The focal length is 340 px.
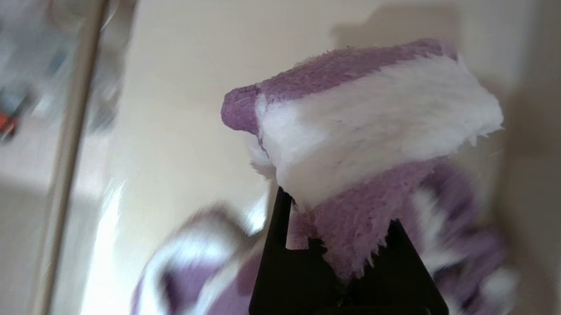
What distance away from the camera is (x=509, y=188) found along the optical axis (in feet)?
0.550

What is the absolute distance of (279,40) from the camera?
0.639ft

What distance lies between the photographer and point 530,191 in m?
0.158

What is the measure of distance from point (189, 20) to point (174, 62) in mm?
26

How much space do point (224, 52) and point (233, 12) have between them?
2.4 centimetres

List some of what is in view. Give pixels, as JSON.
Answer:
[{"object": "towel", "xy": [376, 115]}]

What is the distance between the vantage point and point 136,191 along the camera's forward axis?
0.200m

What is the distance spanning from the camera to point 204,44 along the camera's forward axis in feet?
0.649

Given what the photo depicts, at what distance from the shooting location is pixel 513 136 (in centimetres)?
16.9

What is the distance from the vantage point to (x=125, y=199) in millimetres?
201

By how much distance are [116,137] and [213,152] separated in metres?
0.058

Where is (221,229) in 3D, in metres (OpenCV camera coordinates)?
(-0.033, 0.040, 0.191)

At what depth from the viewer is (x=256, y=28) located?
0.196 meters

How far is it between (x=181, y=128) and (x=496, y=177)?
173mm

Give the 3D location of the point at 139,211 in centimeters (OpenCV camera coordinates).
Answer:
(-8.1, 3.1, 20.0)
